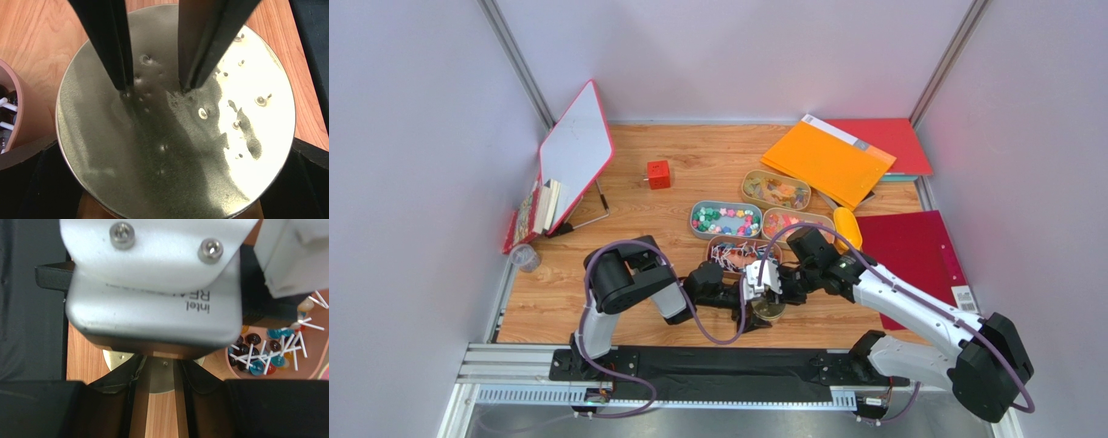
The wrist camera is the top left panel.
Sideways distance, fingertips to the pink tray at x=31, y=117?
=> It comes to 6.5 centimeters left.
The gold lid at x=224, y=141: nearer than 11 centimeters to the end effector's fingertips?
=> Yes.
